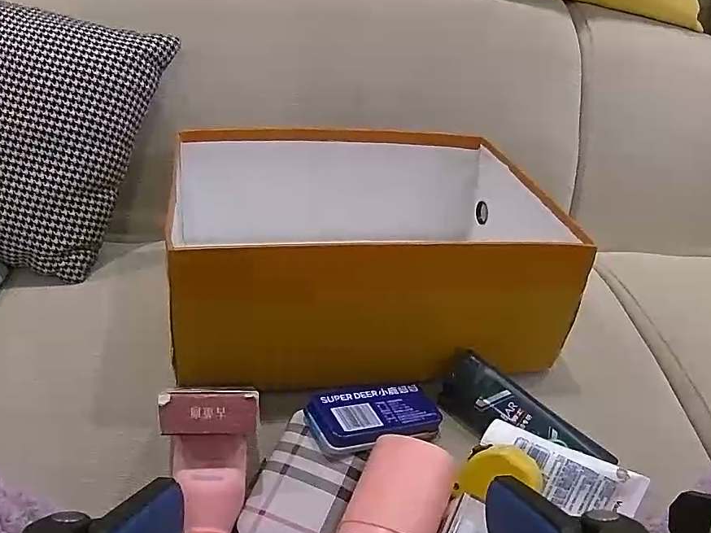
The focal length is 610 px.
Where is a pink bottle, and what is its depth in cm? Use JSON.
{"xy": [397, 508], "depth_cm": 28.3}
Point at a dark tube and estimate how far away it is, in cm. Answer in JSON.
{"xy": [519, 414], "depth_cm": 35.5}
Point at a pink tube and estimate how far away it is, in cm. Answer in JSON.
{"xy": [207, 500], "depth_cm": 28.9}
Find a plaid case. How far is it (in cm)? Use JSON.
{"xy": [303, 500], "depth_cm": 30.7}
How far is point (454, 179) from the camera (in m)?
0.523
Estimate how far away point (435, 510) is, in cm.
28.9
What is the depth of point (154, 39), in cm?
48.1
